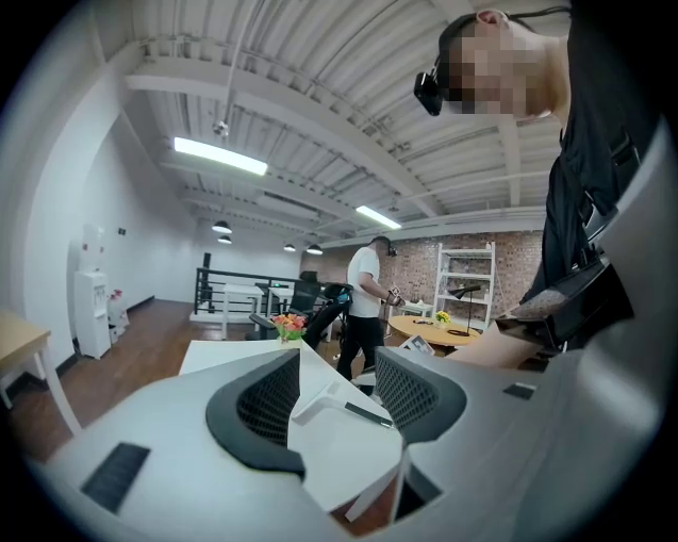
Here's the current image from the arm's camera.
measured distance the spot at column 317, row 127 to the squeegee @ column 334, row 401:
2.07 meters.
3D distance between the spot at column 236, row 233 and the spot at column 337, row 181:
4.43 meters.
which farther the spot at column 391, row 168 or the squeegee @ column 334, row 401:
The spot at column 391, row 168.
